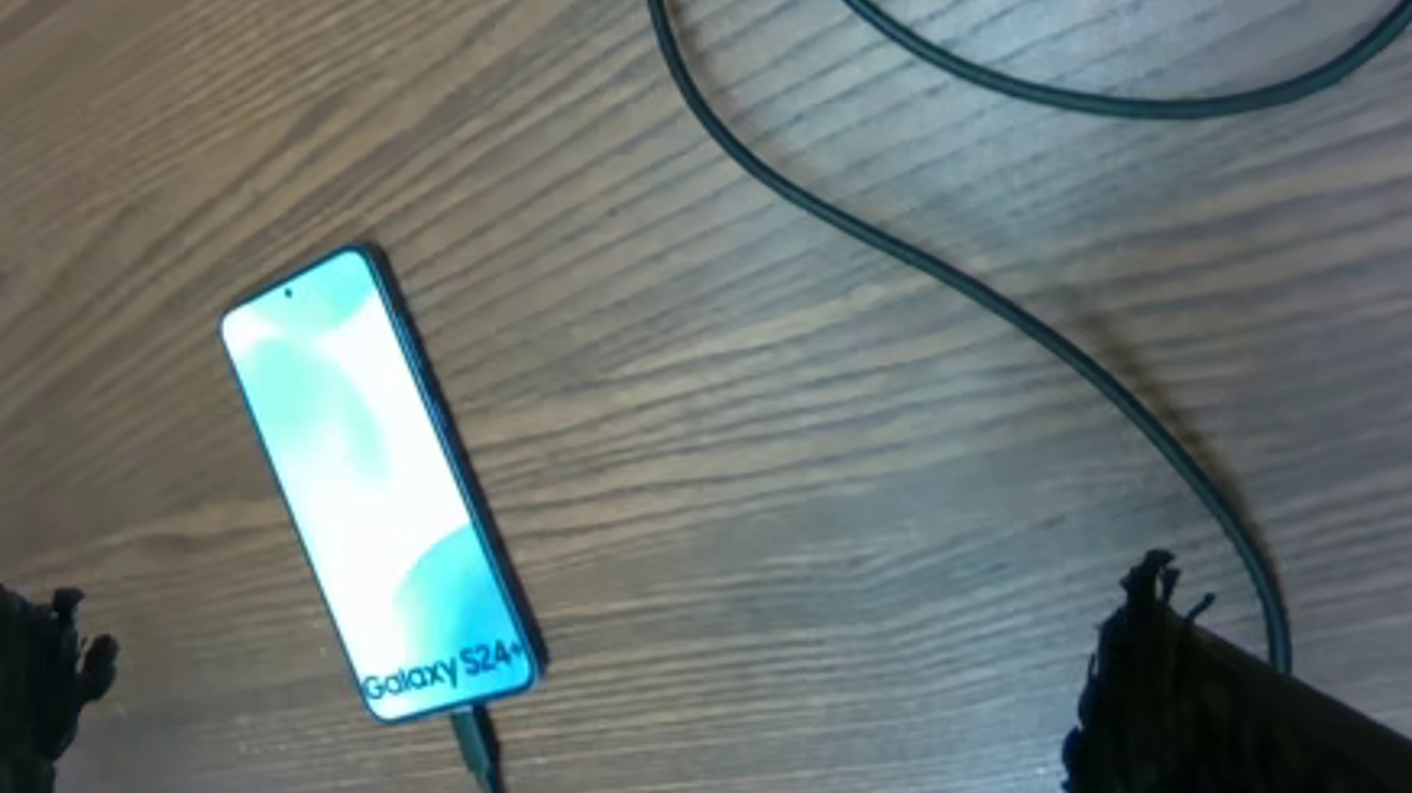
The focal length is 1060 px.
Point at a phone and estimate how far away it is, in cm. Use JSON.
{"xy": [322, 347], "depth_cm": 36.4}
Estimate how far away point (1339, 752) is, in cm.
6.7
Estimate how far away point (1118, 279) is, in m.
0.269
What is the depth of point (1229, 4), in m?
0.254
